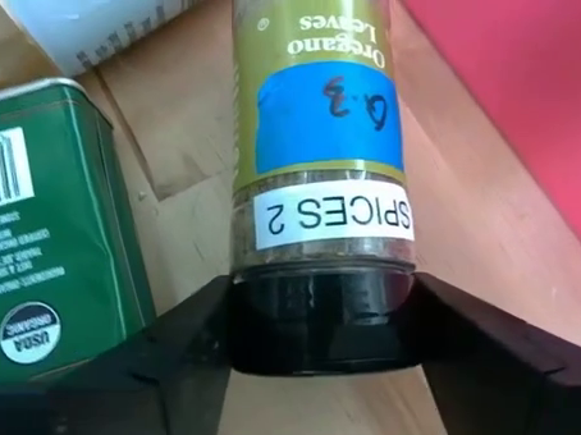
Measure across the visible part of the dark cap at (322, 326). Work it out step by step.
Real size ≈ 2.2 cm
Opposite edges: (321, 266), (324, 374)
Size in the image = √((324 − 321)² + (374 − 266)²) = 108 px
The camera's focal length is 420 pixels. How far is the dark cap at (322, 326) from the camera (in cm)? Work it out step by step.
Depth = focal length × real size / size in the image = 420 × 2.2 / 108 = 8.6 cm
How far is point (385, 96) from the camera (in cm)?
10.4
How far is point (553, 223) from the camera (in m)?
0.140
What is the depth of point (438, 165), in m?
0.143
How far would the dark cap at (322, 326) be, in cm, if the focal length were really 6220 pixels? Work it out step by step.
Depth = focal length × real size / size in the image = 6220 × 2.2 / 108 = 126.7 cm
